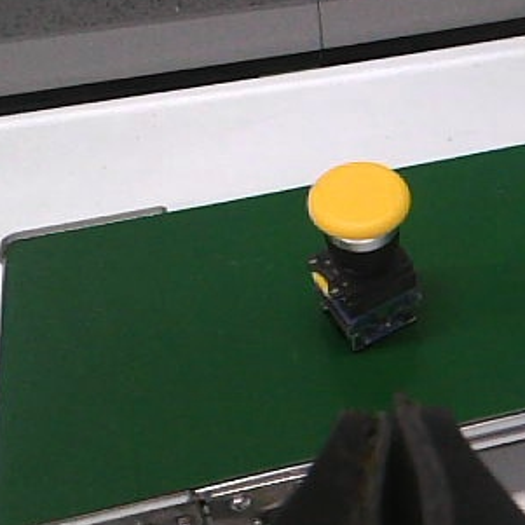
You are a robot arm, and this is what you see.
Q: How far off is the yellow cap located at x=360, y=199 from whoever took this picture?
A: 31.1 cm.
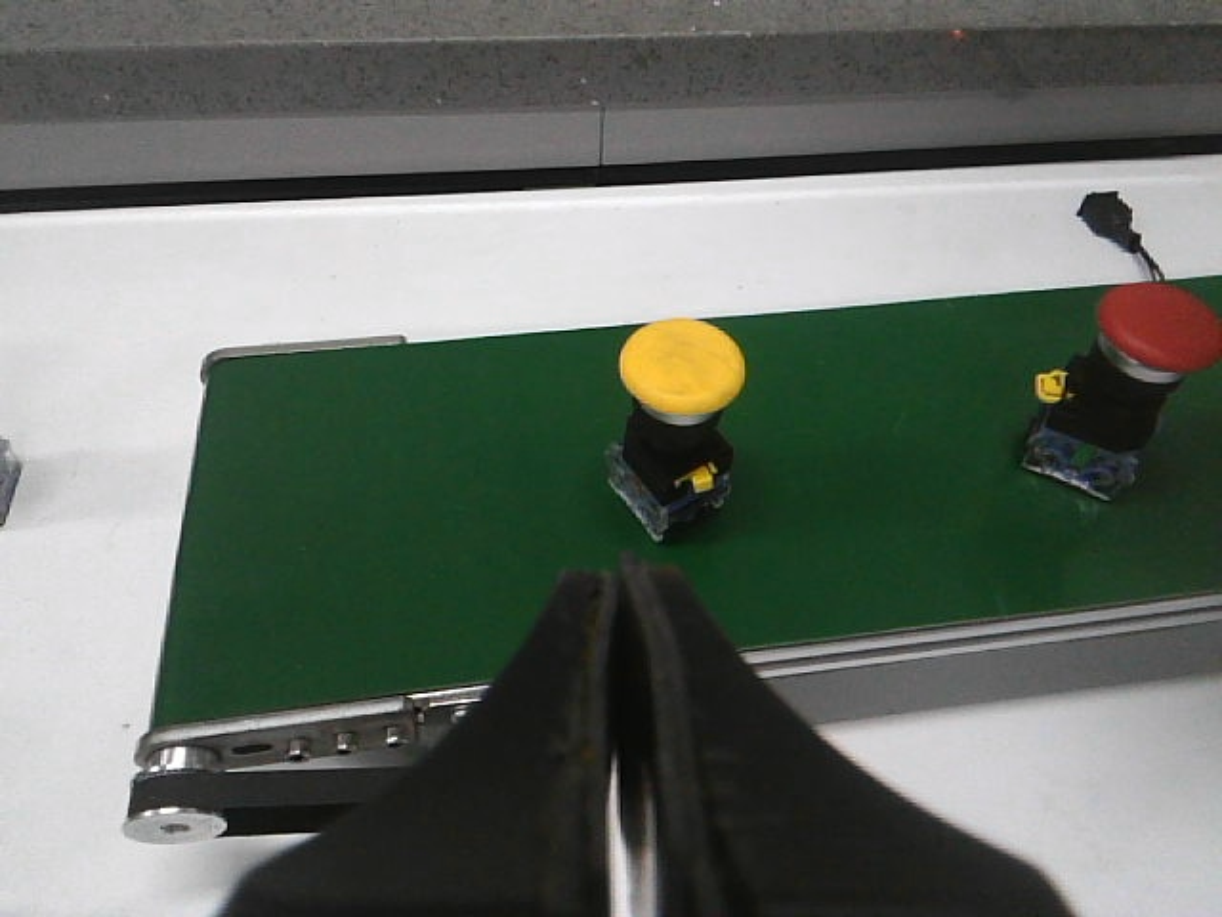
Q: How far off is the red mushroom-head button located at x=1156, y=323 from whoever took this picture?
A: 29.4 cm.
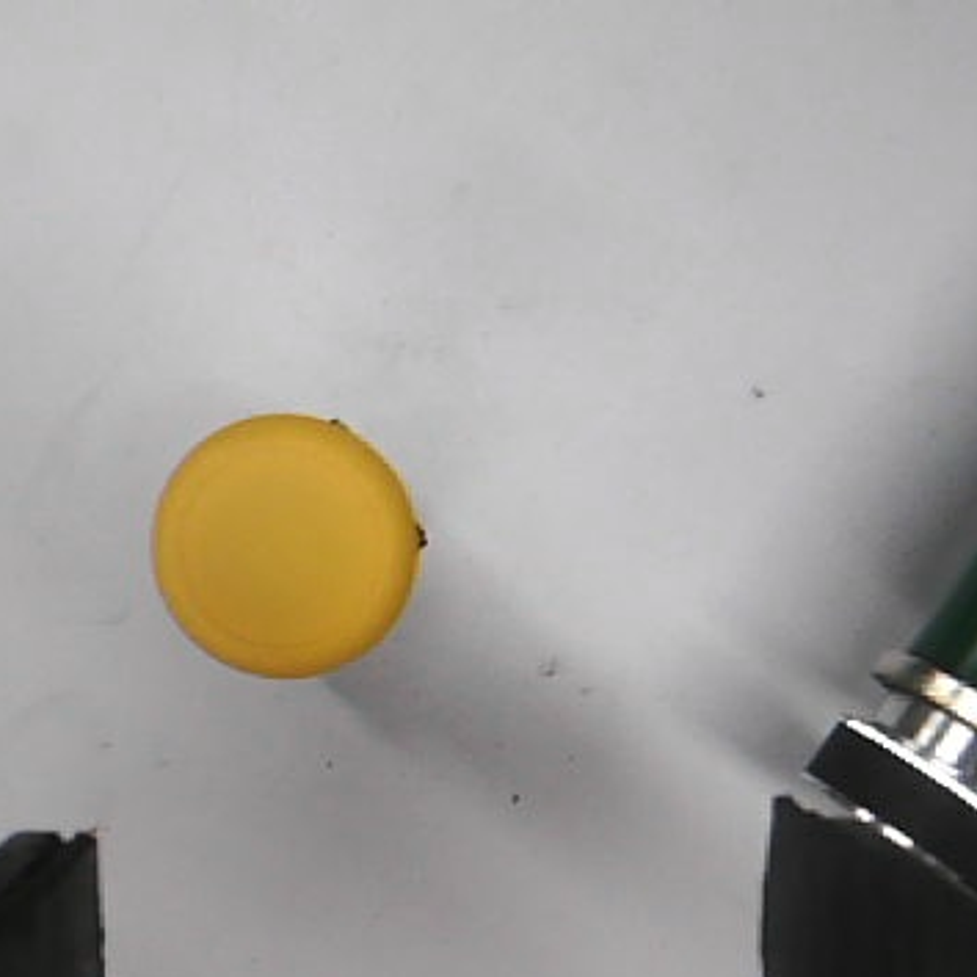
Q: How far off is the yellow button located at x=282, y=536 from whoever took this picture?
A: 19.2 cm.
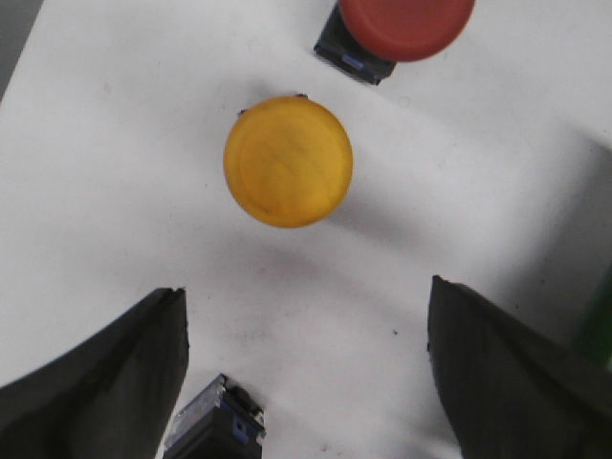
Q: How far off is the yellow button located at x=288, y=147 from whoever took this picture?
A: 13.6 cm.
